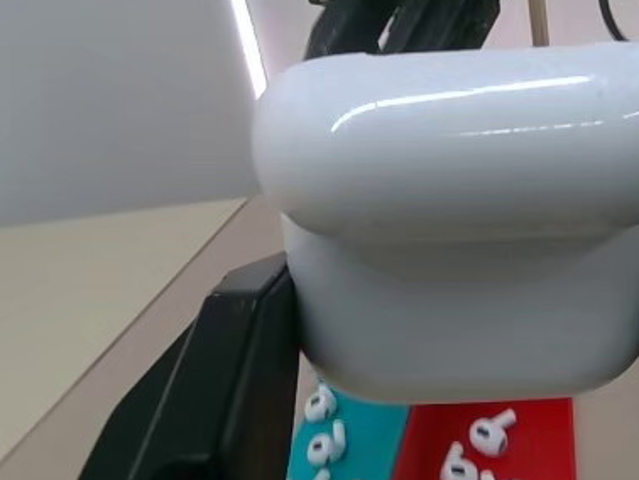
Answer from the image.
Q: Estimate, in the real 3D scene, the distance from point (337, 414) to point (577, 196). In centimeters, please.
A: roughly 28.8 centimeters
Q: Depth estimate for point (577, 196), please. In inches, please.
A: The depth is 2.7 inches.
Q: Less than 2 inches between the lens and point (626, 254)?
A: no
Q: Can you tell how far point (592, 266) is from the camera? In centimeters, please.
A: I'd say 8.0 centimeters.
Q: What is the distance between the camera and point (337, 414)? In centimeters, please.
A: About 34.1 centimeters.
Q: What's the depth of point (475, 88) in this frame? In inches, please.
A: I'd estimate 2.8 inches.
